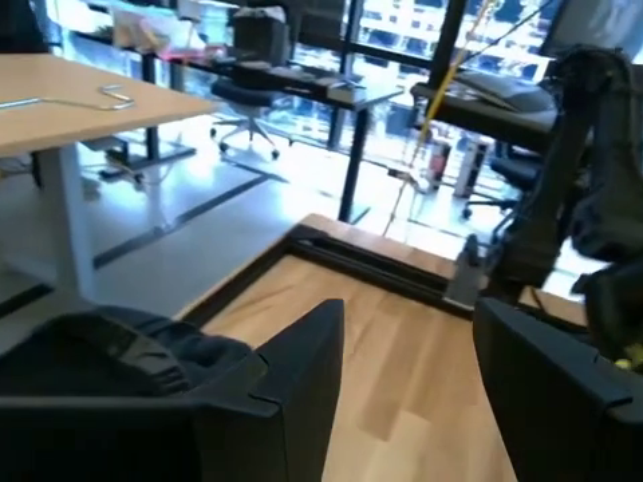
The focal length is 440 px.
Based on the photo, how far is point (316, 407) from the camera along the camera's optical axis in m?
0.08

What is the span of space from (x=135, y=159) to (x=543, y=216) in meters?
2.93

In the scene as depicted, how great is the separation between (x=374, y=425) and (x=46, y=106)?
1.13 meters

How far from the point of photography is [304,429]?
0.232ft

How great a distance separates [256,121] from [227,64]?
5.161 ft

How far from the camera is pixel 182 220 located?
2424 millimetres

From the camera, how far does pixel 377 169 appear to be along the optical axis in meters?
3.64

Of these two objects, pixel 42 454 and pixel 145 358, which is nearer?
pixel 42 454

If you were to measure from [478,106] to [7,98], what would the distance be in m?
1.15

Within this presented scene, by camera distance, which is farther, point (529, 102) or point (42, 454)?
point (529, 102)

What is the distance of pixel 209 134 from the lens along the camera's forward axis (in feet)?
11.79

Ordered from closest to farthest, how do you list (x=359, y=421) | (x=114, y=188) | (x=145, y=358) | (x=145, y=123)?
(x=145, y=358) < (x=359, y=421) < (x=145, y=123) < (x=114, y=188)

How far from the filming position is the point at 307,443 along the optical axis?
0.07 m

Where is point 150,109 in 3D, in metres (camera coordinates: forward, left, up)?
(1.285, 0.486, 0.378)

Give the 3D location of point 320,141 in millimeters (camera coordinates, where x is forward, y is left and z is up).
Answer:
(3881, -1, 887)

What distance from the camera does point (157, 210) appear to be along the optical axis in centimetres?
247.5

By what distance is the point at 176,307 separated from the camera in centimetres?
177.4

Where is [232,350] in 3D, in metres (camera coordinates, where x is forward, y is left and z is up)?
(0.432, 0.086, -0.107)

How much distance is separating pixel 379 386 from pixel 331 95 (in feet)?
5.33

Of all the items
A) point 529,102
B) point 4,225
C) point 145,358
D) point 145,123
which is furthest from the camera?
point 4,225

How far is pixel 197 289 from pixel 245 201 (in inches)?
38.58

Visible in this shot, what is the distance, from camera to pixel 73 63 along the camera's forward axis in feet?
5.20

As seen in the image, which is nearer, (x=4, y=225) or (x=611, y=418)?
(x=611, y=418)
